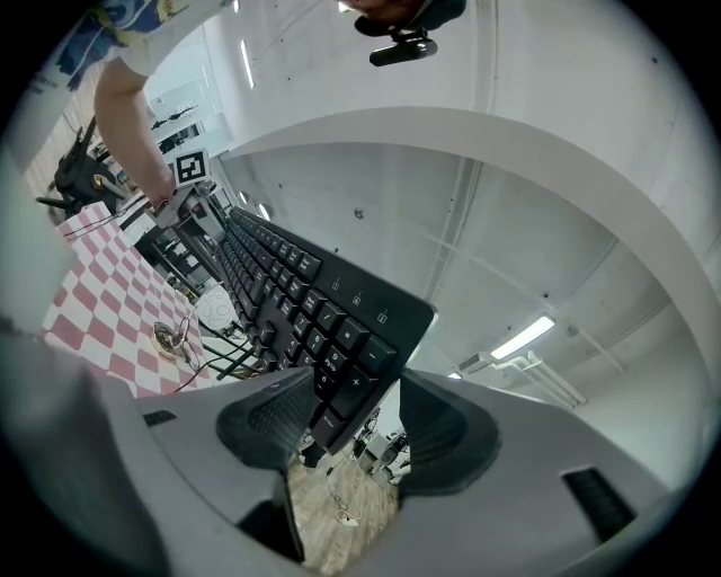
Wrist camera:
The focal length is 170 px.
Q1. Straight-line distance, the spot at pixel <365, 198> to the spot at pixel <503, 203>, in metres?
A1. 2.4 m or so.

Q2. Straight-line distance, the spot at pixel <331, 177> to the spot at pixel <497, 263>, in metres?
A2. 3.6 m or so.

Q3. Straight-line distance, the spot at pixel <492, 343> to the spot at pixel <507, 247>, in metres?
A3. 2.1 m or so.

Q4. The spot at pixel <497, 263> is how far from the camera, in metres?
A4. Around 2.0 m.

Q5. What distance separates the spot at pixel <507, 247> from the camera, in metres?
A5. 1.7 m, roughly.

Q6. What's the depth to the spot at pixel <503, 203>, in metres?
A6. It's about 1.5 m away.

